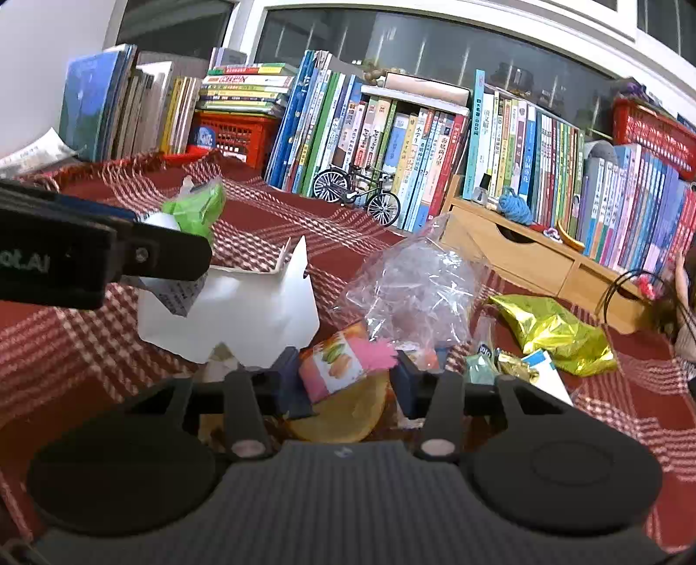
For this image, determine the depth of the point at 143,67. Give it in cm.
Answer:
I'd say 44.3 centimeters.
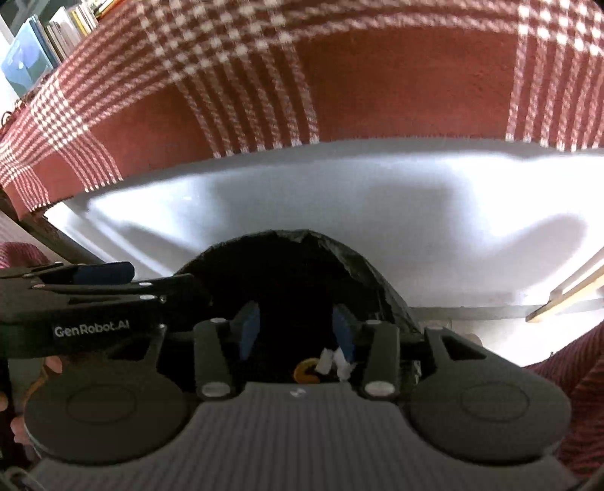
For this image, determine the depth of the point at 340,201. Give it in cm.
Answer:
I'd say 30.0 centimeters.
